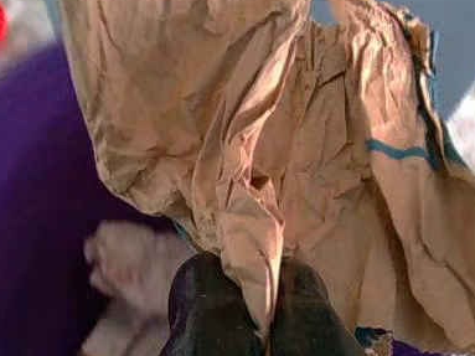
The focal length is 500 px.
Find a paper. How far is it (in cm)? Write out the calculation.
Pixel: (278, 133)
Endpoints: (119, 196), (431, 110)
Size in the image = sqrt((431 - 119)^2 + (196 - 110)^2) = 324 px
Real size ≈ 8.3 cm
Depth = focal length * real size / size in the image = 500 * 8.3 / 324 = 12.8 cm
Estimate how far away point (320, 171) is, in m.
0.121
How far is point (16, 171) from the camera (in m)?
0.312
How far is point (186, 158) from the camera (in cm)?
11.3
